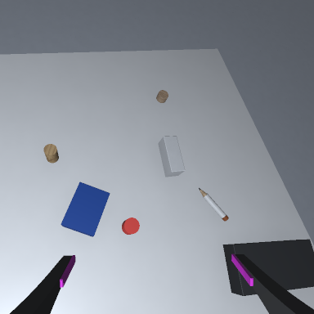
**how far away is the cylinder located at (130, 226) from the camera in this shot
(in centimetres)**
Around 43.7 centimetres.

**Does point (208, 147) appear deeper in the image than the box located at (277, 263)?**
Yes.

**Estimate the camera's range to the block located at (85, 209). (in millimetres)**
Around 405 millimetres.

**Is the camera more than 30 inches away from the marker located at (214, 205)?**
No.

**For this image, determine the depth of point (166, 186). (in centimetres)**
Around 52.6 centimetres.

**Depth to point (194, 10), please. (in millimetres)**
Around 2277 millimetres.

